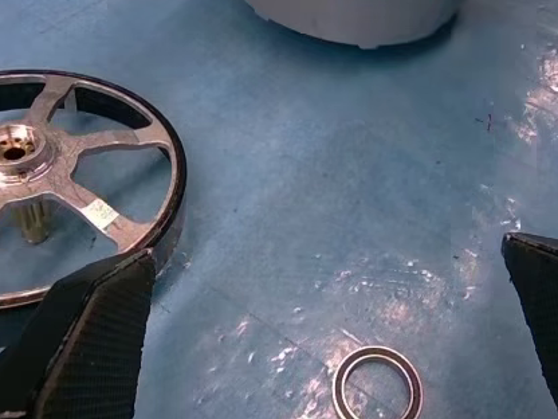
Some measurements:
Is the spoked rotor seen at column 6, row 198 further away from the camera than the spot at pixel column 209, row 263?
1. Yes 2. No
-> 2.
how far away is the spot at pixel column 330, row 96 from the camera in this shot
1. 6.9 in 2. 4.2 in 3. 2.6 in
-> 1.
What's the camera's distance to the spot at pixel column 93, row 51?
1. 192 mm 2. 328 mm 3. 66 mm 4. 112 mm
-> 1.
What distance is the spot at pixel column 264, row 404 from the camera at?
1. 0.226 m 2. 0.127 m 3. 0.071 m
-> 2.
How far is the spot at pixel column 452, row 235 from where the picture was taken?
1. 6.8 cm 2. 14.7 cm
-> 2.
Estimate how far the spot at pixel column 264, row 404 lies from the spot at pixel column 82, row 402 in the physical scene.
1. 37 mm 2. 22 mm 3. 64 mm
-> 3.
